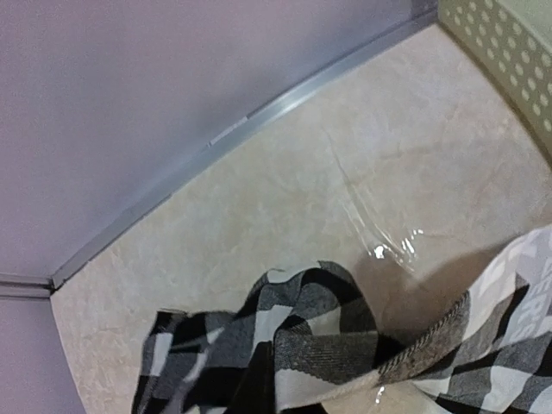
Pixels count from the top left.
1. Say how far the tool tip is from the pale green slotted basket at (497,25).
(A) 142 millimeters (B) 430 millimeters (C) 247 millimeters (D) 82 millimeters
(C) 247 millimeters
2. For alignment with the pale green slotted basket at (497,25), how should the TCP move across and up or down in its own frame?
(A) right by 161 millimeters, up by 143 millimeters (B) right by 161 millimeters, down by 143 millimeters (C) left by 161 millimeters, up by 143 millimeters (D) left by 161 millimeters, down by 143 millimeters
(A) right by 161 millimeters, up by 143 millimeters
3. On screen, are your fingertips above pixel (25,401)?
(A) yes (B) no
(A) yes
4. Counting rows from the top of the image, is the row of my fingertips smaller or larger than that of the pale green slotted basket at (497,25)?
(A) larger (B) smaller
(A) larger
